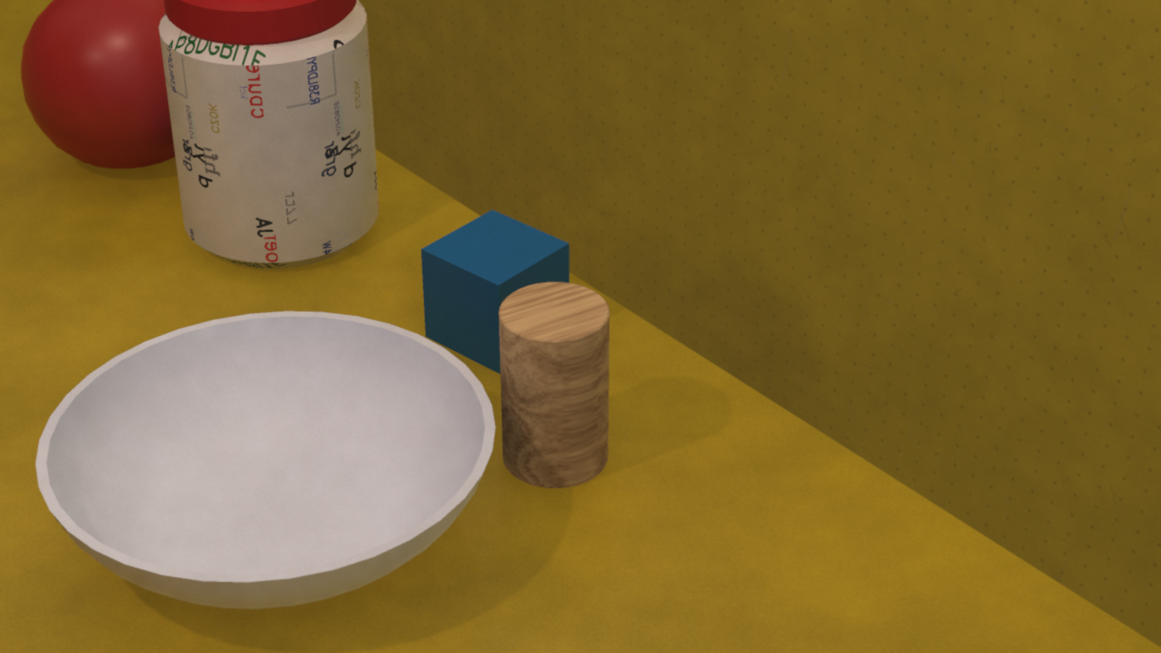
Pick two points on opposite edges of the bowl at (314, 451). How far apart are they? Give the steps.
Real size ≈ 12.6 cm
Edges: (43, 497), (493, 422)
Apparent size = √((493 − 43)² + (497 − 422)²) = 456 px
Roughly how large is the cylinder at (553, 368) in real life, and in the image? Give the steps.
Real size ≈ 6.2 cm
Edges: (553, 282), (553, 487)
Apparent size = 487 − 282 = 205 px
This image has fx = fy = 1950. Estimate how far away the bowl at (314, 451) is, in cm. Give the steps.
Distance = focal length × real size / apparent size = 1950 × 12.6 / 456 = 53.9 cm
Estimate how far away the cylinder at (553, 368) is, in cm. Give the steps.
Distance = focal length × real size / apparent size = 1950 × 6.2 / 205 = 59.0 cm
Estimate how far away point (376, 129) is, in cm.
133.4
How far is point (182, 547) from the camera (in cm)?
55.9
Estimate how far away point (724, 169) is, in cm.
105.4
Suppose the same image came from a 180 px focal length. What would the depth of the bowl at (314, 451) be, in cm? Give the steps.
Distance = focal length × real size / apparent size = 180 × 12.6 / 456 = 5.0 cm
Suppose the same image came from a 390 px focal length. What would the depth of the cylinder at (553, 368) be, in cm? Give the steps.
Distance = focal length × real size / apparent size = 390 × 6.2 / 205 = 11.8 cm
